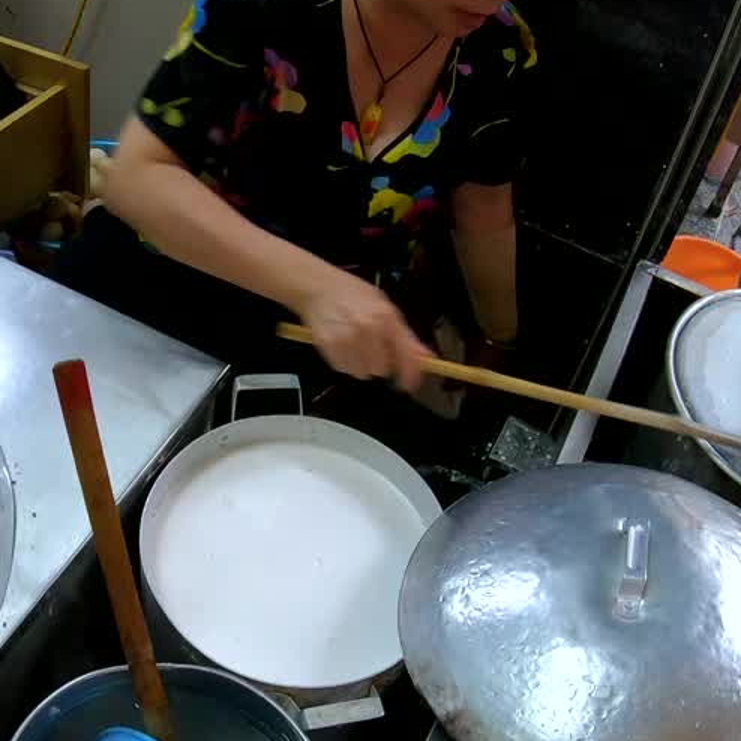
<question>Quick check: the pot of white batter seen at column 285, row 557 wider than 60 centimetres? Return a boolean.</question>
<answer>False</answer>
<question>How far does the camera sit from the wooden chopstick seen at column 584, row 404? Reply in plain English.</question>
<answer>That's 103.5 centimetres.</answer>
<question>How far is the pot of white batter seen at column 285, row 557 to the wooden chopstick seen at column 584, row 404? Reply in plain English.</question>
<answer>31.7 centimetres or so.</answer>
